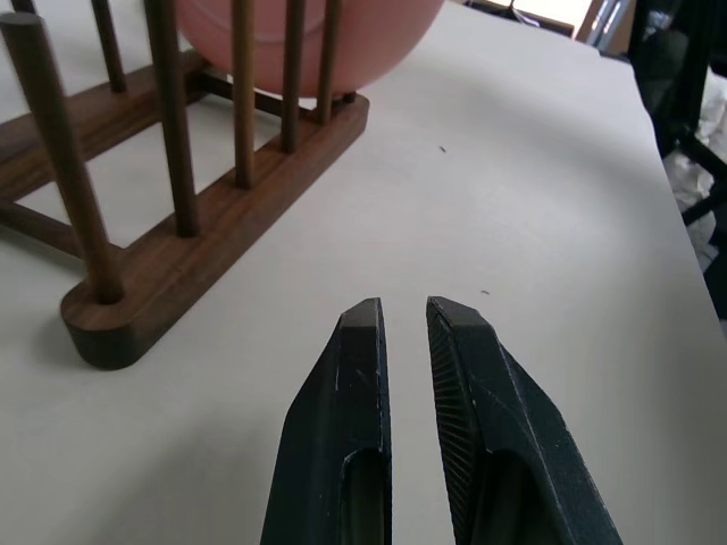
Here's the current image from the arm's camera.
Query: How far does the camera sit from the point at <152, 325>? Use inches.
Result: It's about 5.6 inches away.
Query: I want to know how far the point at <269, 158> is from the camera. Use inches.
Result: It's about 8.3 inches away.
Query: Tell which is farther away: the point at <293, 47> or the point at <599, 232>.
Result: The farther one is the point at <599, 232>.
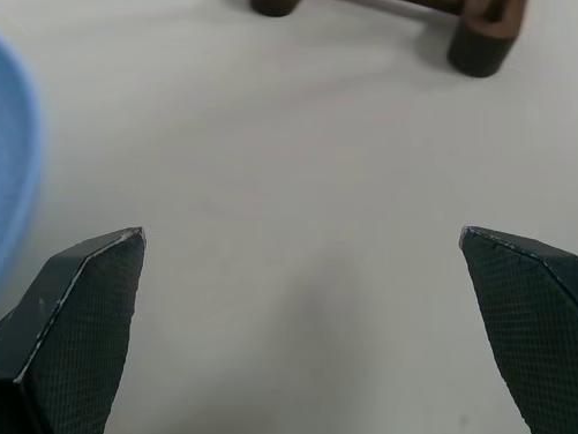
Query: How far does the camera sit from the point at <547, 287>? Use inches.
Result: It's about 3.0 inches away.
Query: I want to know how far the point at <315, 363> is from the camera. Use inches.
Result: It's about 4.8 inches away.
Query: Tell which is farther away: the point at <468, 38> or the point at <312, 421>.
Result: The farther one is the point at <468, 38>.
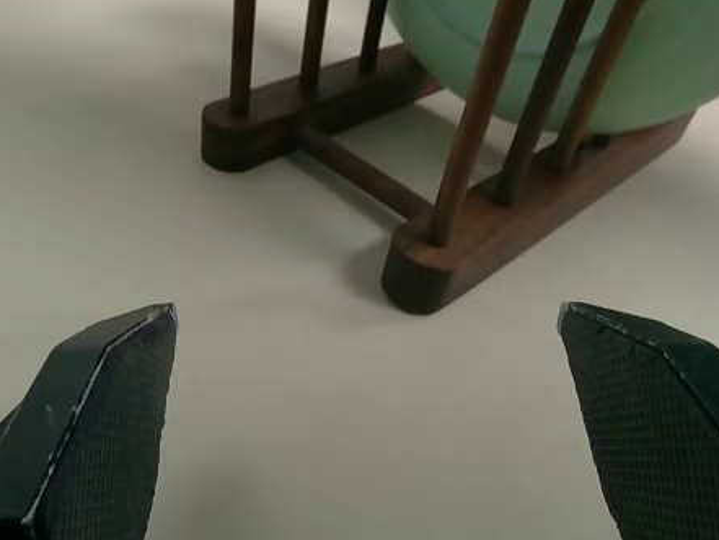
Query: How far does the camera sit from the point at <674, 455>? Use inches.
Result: It's about 3.0 inches away.
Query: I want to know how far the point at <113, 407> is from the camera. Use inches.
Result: It's about 2.9 inches away.
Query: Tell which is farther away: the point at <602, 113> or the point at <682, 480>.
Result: The farther one is the point at <602, 113>.
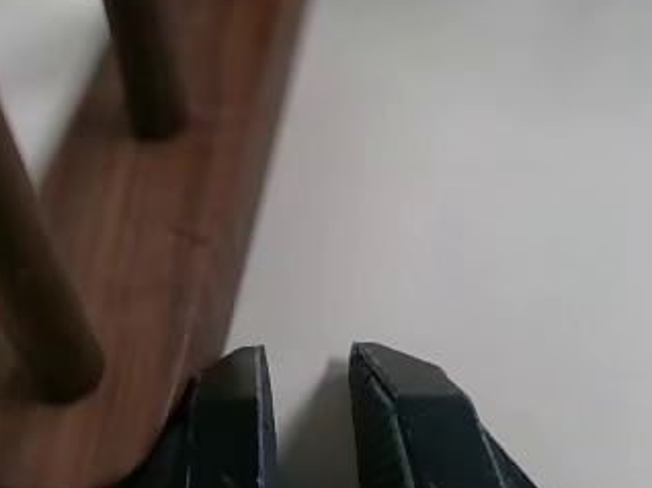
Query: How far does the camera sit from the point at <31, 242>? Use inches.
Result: It's about 2.6 inches away.
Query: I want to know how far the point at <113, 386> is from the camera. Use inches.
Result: It's about 3.3 inches away.
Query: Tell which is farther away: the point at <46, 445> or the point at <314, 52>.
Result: The farther one is the point at <314, 52>.
